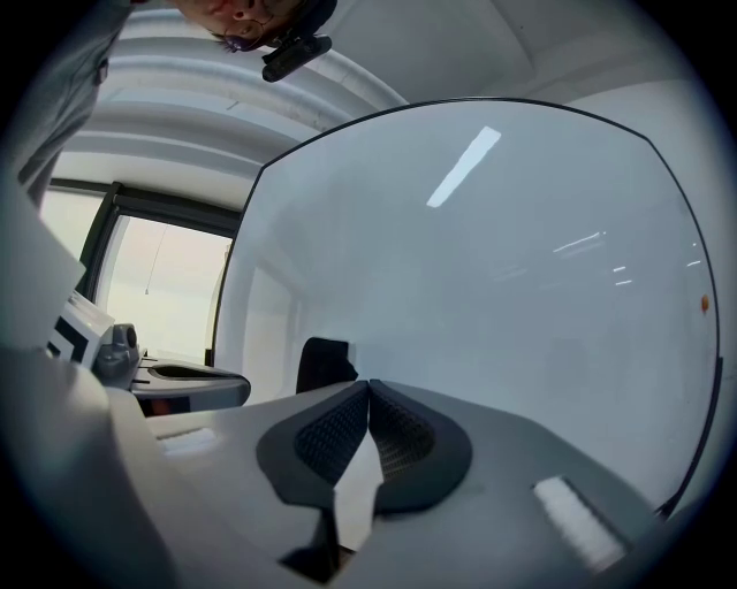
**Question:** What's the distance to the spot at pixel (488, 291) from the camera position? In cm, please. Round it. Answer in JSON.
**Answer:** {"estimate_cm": 16}

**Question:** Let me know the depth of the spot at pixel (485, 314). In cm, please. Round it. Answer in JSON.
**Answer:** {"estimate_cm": 16}

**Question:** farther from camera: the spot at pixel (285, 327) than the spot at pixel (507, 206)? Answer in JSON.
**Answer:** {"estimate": true}

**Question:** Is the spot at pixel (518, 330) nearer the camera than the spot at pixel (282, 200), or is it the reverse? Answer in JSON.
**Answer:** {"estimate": "spot at pixel (518, 330)"}

